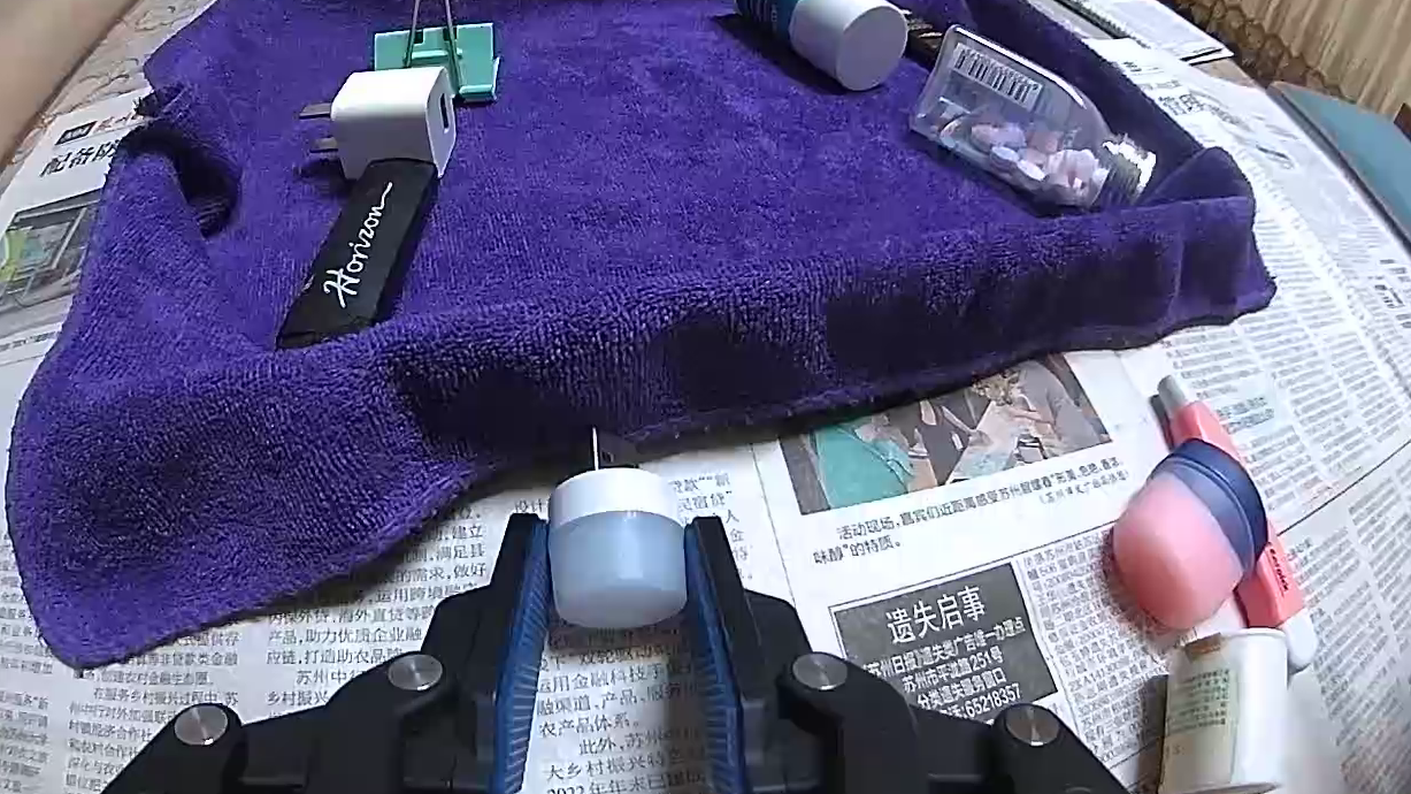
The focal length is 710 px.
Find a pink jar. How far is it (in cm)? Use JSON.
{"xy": [1183, 533], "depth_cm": 11.0}
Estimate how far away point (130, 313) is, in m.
0.123
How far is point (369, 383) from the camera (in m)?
0.109
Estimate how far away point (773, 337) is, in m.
0.126
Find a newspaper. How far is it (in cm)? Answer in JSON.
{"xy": [948, 642], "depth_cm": 11.7}
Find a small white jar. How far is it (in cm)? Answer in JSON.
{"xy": [614, 558], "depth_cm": 10.7}
